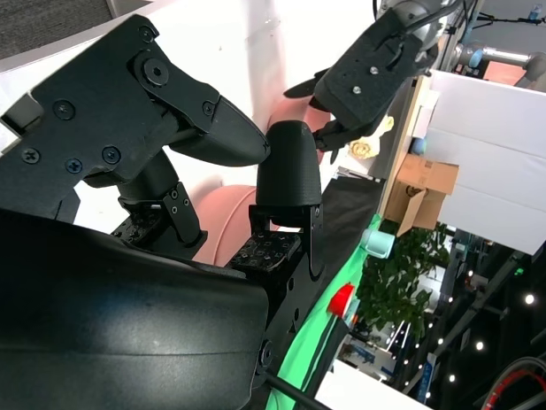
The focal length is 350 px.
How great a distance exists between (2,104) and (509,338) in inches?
208.49

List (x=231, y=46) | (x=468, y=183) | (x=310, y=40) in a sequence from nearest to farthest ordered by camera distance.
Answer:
(x=231, y=46), (x=310, y=40), (x=468, y=183)

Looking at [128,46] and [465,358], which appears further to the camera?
[465,358]

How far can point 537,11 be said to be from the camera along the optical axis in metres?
3.266

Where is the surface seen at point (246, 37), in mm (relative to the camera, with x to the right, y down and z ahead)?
(-28, -175, 365)

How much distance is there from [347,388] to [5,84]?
6.583 feet

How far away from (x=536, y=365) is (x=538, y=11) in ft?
11.423

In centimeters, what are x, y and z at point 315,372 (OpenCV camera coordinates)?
(14.6, 57.4, 118.4)

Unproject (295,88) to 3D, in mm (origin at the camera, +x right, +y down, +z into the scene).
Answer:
(26, -134, 405)

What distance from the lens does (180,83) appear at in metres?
0.089

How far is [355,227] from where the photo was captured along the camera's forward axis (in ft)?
3.387

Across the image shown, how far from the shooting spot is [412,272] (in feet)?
11.479

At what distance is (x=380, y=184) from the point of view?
114.1 centimetres

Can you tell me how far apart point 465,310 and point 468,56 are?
12.175 ft

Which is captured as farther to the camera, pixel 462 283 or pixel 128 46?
pixel 462 283

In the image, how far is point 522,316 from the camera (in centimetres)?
421.6

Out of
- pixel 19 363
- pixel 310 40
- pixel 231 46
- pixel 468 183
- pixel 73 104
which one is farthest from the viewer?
pixel 468 183

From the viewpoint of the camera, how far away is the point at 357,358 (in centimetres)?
488.8

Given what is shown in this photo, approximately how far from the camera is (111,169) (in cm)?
7.5

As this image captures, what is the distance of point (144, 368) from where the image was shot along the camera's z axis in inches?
2.44

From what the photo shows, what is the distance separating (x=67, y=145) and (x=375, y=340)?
5.331m

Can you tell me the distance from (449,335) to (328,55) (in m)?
5.126

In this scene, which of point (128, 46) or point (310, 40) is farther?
point (310, 40)
